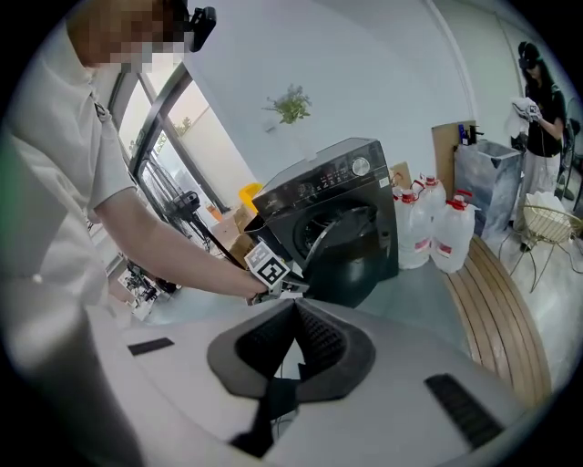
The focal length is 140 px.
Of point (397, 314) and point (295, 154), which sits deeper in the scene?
Point (295, 154).

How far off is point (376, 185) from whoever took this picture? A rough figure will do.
47 cm.

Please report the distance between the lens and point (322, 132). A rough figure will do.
96 cm.

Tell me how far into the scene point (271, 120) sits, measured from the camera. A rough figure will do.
96 cm.

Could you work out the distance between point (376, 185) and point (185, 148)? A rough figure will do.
235 cm.

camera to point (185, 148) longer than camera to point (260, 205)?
Yes.

